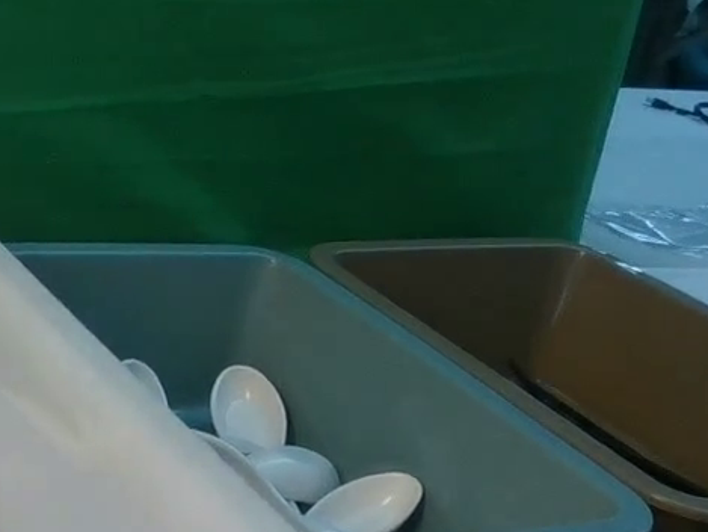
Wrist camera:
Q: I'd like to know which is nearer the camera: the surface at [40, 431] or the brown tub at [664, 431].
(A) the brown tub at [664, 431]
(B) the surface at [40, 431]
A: B
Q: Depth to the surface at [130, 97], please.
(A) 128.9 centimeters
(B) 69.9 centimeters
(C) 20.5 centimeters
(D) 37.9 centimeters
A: B
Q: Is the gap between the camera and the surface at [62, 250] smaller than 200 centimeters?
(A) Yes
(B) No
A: A
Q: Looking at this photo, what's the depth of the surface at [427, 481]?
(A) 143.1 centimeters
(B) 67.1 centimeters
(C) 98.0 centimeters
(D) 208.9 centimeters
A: B
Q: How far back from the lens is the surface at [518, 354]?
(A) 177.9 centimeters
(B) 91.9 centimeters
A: B
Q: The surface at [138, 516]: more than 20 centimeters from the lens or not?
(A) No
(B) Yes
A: B
